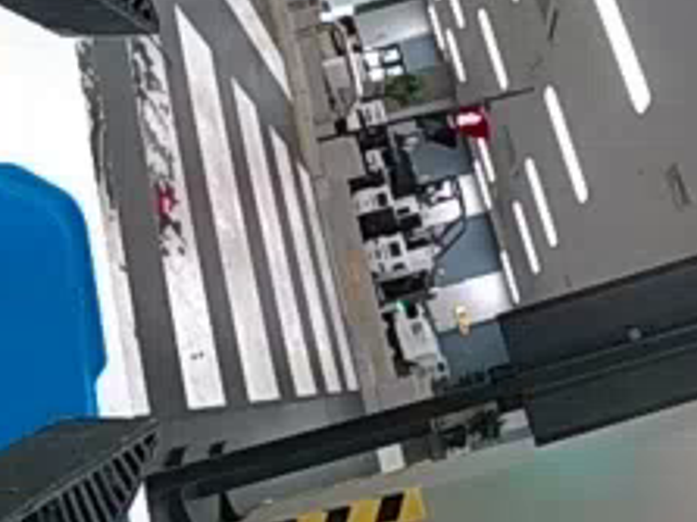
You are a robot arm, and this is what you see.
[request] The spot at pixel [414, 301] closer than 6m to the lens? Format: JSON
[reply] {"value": false}
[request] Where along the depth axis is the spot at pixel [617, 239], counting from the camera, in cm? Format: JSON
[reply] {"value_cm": 575.4}
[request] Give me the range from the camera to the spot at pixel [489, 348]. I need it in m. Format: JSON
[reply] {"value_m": 10.558}
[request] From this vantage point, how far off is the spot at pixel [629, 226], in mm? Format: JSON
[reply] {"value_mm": 5299}
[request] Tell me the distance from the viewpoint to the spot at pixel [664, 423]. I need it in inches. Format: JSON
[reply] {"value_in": 89.3}
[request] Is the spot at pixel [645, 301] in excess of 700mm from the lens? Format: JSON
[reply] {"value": true}
